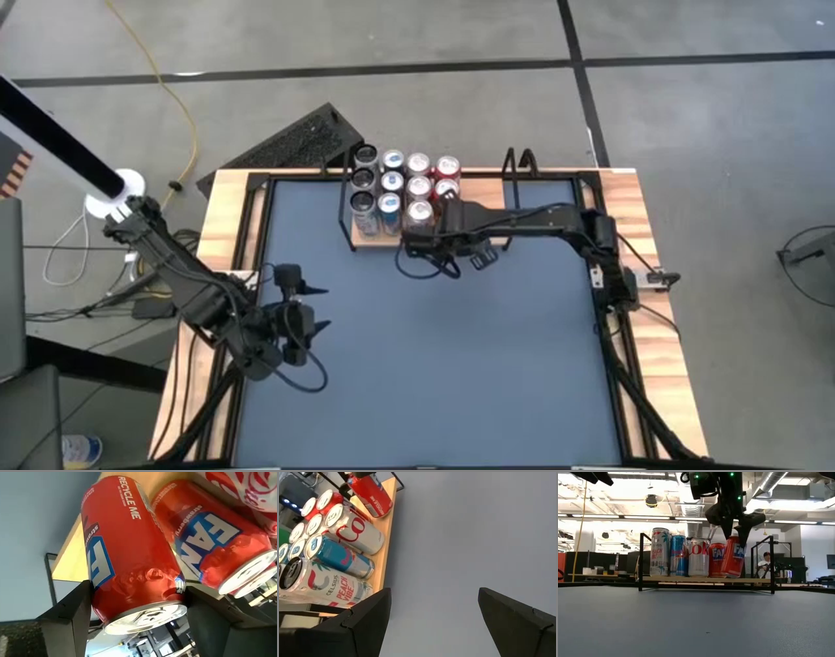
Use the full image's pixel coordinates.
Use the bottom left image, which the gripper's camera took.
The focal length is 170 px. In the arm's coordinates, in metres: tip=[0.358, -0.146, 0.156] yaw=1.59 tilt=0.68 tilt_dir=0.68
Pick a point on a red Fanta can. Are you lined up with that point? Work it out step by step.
Red Fanta can: at (131, 556)
Going straight down, the gripper lands at: (140, 593)
Gap right in the picture ≈ -0.002 m
Gap up in the picture ≈ 0.025 m
Picture right, in the arm's axes = (cos(yaw), sin(yaw)) = (cos(1.59), sin(1.59)) = (-0.019, 1.000)
Picture up, in the arm's axes = (-sin(yaw), cos(yaw)) = (-1.000, -0.019)
Move = gap right × picture right + gap up × picture up = -0.002 × (-0.019, 1.000) + 0.025 × (-1.000, -0.019) = (-0.025, -0.002) m
Target = tip + move = (0.358, -0.146) + (-0.025, -0.002) = (0.333, -0.148) m
Distance to move = √((-0.025)² + (-0.002)²) = 0.025 m
Lined up (within 0.02 m)? 0.025 ≥ 0.02, so no
